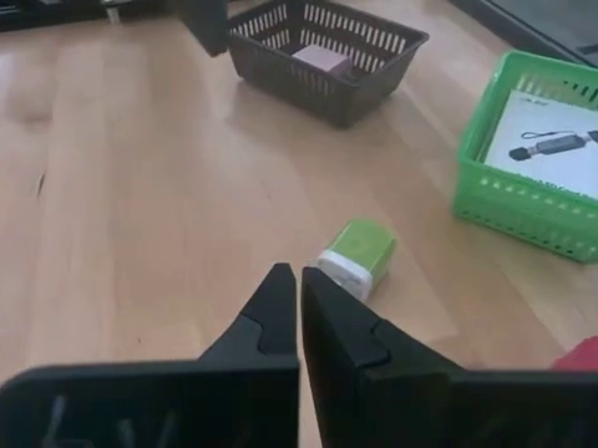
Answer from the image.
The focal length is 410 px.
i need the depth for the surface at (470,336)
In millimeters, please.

about 237 mm

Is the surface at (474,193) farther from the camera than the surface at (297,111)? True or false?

false

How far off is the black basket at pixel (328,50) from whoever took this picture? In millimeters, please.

about 382 mm

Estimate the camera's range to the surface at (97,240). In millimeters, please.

about 265 mm

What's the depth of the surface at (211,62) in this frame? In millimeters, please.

about 419 mm

